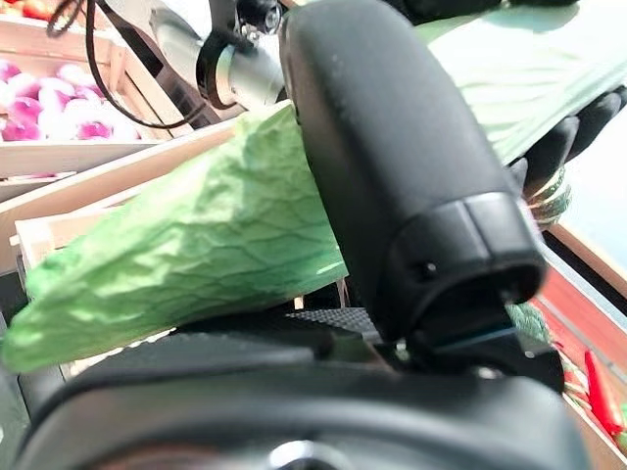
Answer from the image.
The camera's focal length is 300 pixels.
What's the depth of point (60, 165) in this frame?
Answer:
17.7 inches
